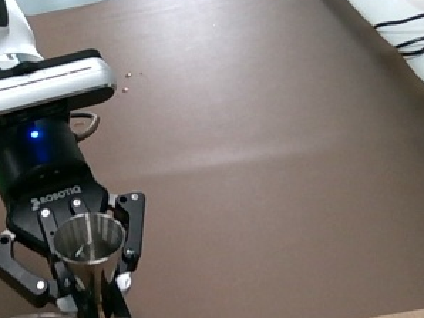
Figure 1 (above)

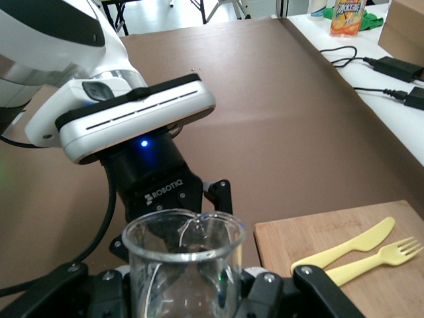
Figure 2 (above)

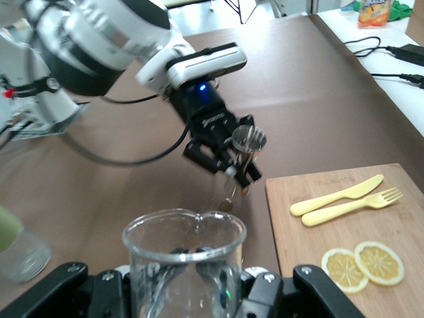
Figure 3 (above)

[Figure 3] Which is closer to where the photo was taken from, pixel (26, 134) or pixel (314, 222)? It looks like pixel (314, 222) is nearer.
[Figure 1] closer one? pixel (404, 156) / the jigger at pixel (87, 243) The jigger at pixel (87, 243) is the nearer one.
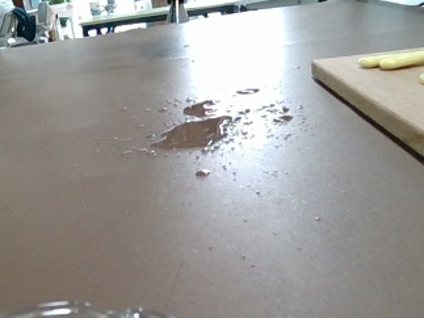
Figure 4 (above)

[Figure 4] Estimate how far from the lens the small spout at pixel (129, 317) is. 18.0 centimetres.
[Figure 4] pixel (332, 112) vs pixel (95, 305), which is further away It would be pixel (332, 112).
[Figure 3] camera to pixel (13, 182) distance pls Pixel (13, 182) sits about 66.3 centimetres away.
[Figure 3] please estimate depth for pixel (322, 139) I'd estimate 56.4 centimetres.
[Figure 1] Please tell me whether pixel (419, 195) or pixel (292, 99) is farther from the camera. Pixel (292, 99) is further away.
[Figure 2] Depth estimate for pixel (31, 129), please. Looks like 19.9 centimetres.
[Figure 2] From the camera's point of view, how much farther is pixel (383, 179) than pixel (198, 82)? 25.0 centimetres more distance.
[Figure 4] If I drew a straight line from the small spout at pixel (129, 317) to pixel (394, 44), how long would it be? Just about 71.7 centimetres.
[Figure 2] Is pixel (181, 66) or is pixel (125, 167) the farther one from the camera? Pixel (181, 66).
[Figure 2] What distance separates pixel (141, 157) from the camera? About 19.3 centimetres.
